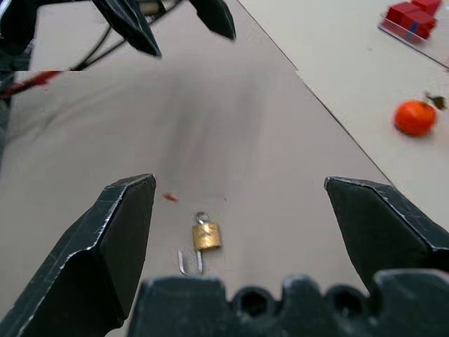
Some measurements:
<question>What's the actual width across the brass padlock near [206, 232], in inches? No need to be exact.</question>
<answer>I'd say 1 in.</answer>
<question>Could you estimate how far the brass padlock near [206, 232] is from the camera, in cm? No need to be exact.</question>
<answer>Looks like 24 cm.</answer>
